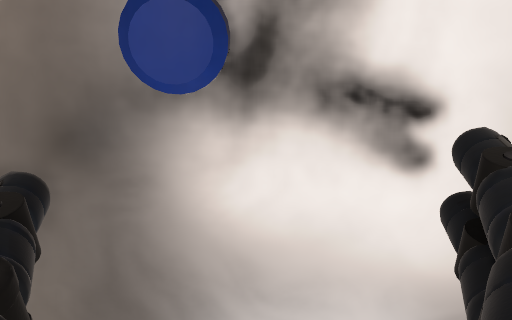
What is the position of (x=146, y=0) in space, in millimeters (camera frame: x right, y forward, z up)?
(-32, 110, 46)

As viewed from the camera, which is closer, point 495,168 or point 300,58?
point 495,168

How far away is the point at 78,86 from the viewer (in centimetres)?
13.6

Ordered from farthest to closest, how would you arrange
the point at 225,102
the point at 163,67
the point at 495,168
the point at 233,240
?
1. the point at 233,240
2. the point at 225,102
3. the point at 163,67
4. the point at 495,168

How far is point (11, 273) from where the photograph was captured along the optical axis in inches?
3.06

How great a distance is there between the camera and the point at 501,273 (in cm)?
6.4

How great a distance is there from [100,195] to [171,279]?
0.050 m

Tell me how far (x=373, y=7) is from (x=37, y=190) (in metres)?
0.123

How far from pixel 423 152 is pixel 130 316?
150 mm

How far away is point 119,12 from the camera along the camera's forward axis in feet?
0.414

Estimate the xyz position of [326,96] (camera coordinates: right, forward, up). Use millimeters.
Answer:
(26, 139, 23)

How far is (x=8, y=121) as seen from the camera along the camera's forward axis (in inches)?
5.57

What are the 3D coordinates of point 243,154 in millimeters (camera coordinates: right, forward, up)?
(-5, 148, 2)

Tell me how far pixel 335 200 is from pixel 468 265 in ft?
0.199

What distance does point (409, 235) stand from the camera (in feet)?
0.538

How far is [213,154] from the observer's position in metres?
0.148

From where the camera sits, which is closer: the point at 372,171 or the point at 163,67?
the point at 163,67

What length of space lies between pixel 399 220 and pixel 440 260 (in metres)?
0.030

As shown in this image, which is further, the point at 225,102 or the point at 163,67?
the point at 225,102

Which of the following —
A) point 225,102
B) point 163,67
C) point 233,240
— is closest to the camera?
point 163,67

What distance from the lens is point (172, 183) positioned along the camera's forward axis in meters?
0.153

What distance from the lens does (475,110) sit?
14.1 centimetres

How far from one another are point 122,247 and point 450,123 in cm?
14.2
